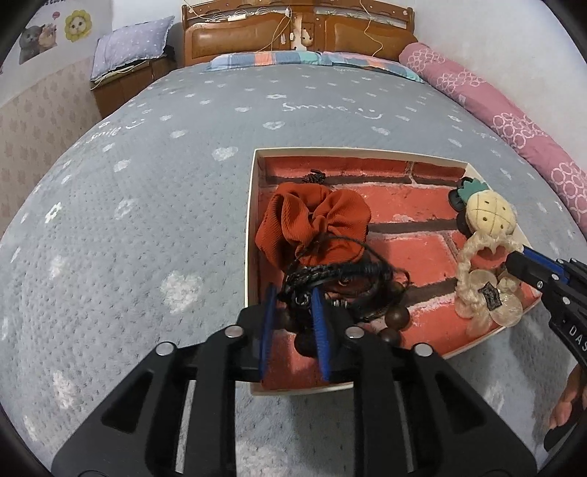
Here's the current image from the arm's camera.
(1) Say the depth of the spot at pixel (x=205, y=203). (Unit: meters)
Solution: 0.238 m.
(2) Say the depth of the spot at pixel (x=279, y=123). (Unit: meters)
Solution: 0.381 m.
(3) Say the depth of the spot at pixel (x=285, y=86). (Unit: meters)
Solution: 0.610 m.
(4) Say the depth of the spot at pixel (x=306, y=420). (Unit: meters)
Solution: 0.110 m.
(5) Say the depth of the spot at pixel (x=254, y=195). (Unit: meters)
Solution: 0.210 m.
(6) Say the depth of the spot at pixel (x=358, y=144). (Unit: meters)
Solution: 0.335 m.
